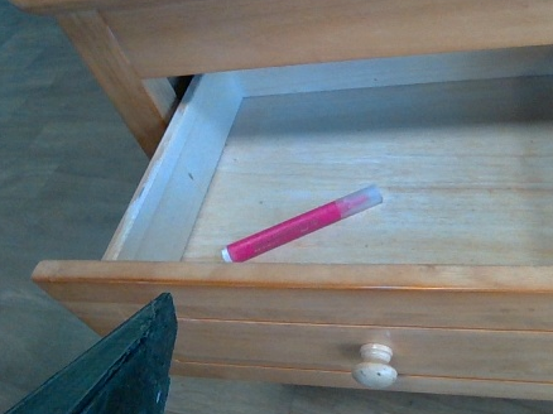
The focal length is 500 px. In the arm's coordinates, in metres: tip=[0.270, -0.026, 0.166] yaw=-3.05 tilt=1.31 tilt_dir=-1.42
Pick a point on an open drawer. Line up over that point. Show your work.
Open drawer: at (458, 278)
Where the gripper would land: below the picture
Offset right in the picture: about 0.027 m
Offset up in the picture: about 0.079 m
Picture right, in the arm's axes = (cos(yaw), sin(yaw)) = (cos(-3.05), sin(-3.05)) = (-0.996, -0.091)
Picture up, in the arm's axes = (-sin(yaw), cos(yaw)) = (0.091, -0.996)
Move = offset right * picture right + offset up * picture up = 0.027 * (-0.996, -0.091) + 0.079 * (0.091, -0.996) = (-0.020, -0.081) m
Target = tip + move = (0.270, -0.026) + (-0.020, -0.081) = (0.250, -0.107) m
Length of the move = sqrt((-0.020)^2 + (-0.081)^2) = 0.083 m
Already lined up (within 0.02 m)? 0.083 >= 0.02, so no
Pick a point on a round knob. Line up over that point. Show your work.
Round knob: at (374, 362)
Where the gripper would land: below the picture
Offset right in the picture: about -0.021 m
Offset up in the picture: about 0.073 m
Picture right, in the arm's axes = (cos(yaw), sin(yaw)) = (cos(-3.05), sin(-3.05)) = (-0.996, -0.091)
Picture up, in the arm's axes = (-sin(yaw), cos(yaw)) = (0.091, -0.996)
Move = offset right * picture right + offset up * picture up = -0.021 * (-0.996, -0.091) + 0.073 * (0.091, -0.996) = (0.028, -0.071) m
Target = tip + move = (0.270, -0.026) + (0.028, -0.071) = (0.298, -0.097) m
Length of the move = sqrt(0.028^2 + (-0.071)^2) = 0.076 m
Already lined up (within 0.02 m)? 0.076 >= 0.02, so no
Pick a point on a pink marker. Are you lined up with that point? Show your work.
Pink marker: at (303, 224)
Where the gripper would land: below the picture
Offset right in the picture: about -0.074 m
Offset up in the picture: about 0.205 m
Picture right, in the arm's axes = (cos(yaw), sin(yaw)) = (cos(-3.05), sin(-3.05)) = (-0.996, -0.091)
Picture up, in the arm's axes = (-sin(yaw), cos(yaw)) = (0.091, -0.996)
Move = offset right * picture right + offset up * picture up = -0.074 * (-0.996, -0.091) + 0.205 * (0.091, -0.996) = (0.092, -0.197) m
Target = tip + move = (0.270, -0.026) + (0.092, -0.197) = (0.362, -0.223) m
Length of the move = sqrt(0.092^2 + (-0.197)^2) = 0.217 m
Lined up (within 0.02 m)? 0.217 >= 0.02, so no
